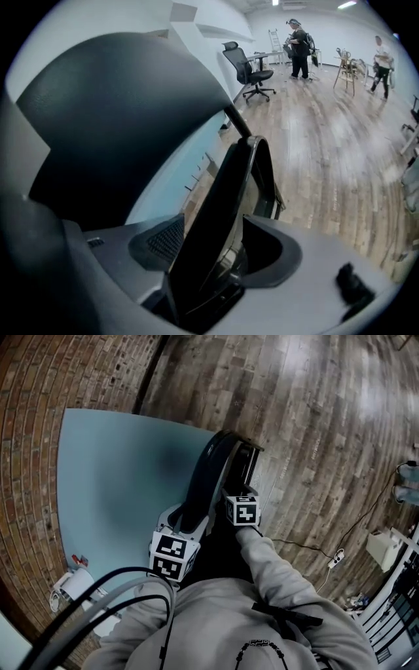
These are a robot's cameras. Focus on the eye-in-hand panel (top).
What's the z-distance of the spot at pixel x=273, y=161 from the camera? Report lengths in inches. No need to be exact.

33 inches.

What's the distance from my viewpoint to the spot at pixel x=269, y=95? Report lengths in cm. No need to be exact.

150 centimetres.

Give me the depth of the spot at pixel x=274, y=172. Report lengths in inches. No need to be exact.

31 inches.

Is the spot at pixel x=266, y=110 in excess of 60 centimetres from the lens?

Yep.

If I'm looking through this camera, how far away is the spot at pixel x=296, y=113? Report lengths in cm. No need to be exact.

100 centimetres.

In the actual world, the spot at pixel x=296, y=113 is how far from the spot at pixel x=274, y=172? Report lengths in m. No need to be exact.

1.00 metres.

